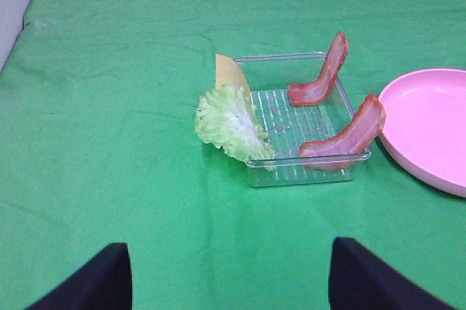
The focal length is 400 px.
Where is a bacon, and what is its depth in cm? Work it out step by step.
Pixel: (304, 95)
Edges: (295, 105), (349, 46)
Apparent size = √((349 − 295)² + (105 − 46)²) = 80 px
Physical size ≈ 10.1 cm
Depth = focal length × physical size / apparent size = 400 × 10.1 / 80 = 50.5 cm
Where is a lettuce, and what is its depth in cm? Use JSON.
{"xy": [226, 123], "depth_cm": 43.6}
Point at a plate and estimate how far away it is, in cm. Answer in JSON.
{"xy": [435, 132], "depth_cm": 50.0}
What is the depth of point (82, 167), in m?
0.471
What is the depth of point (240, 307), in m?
0.361
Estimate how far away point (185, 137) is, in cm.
50.4
